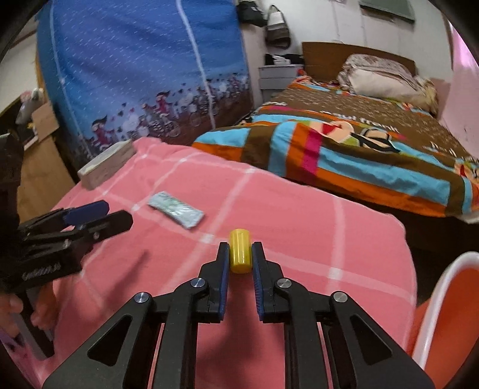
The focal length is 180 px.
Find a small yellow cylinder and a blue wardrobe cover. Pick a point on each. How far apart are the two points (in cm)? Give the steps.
Small yellow cylinder: pixel (239, 254), depth ~ 11.3 cm
Blue wardrobe cover: pixel (135, 75), depth ~ 61.0 cm
Difference across the image ~ 77.3 cm
Depth difference = 61.0 - 11.3 = 49.7 cm
Straight-line distance = sqrt(difference across the image**2 + depth difference**2) = sqrt(77.3**2 + 49.7**2) = 91.9 cm
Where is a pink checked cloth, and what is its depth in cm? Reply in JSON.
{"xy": [299, 239], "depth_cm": 13.7}
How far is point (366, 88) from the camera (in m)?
1.070
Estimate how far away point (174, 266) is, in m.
0.132
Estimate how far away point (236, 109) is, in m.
1.372
